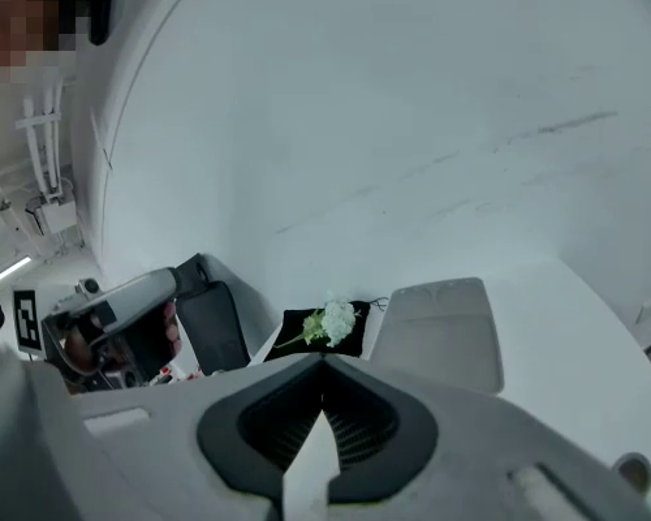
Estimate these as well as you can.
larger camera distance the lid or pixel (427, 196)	Pixel (427, 196).
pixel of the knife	Knife not visible.
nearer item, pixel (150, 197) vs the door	No door in this image.
